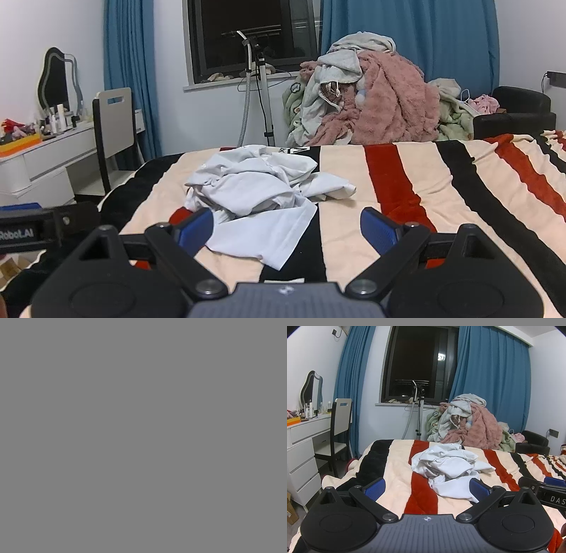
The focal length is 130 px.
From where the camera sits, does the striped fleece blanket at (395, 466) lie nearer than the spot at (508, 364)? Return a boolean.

true

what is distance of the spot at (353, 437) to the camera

6 feet

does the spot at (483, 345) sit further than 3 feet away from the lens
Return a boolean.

true

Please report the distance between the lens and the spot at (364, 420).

6 feet

